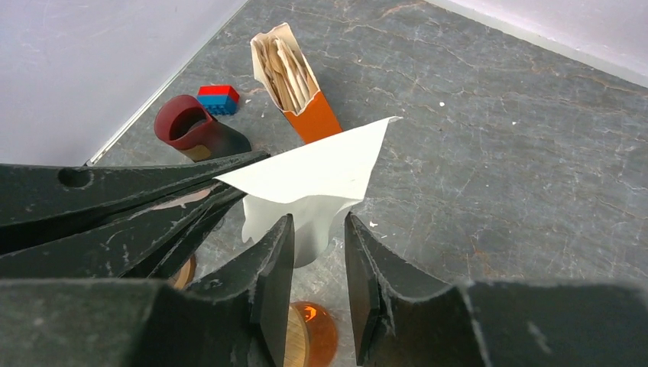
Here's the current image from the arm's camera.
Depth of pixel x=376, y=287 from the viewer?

0.074 m

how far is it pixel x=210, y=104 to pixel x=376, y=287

0.561 m

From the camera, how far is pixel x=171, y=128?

0.461 m

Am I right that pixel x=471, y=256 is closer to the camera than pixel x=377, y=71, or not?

Yes

